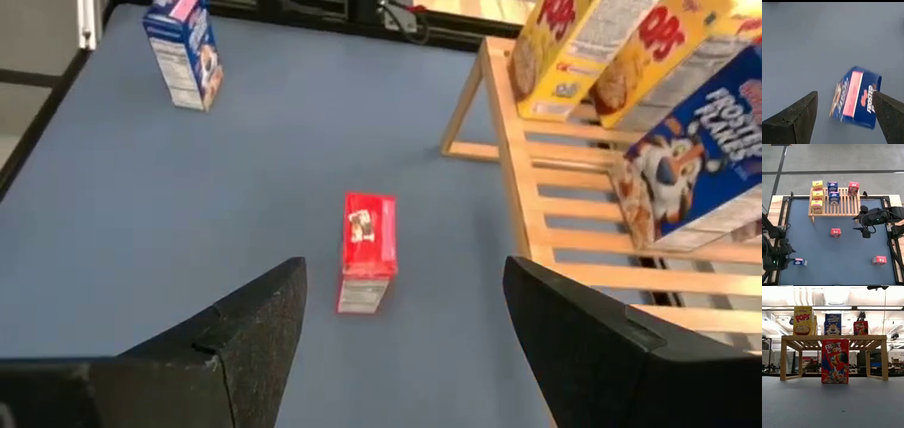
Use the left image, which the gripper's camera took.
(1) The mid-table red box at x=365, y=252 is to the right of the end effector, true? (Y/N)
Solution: N.
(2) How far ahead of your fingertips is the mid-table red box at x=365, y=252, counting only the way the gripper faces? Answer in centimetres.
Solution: 16.8 centimetres.
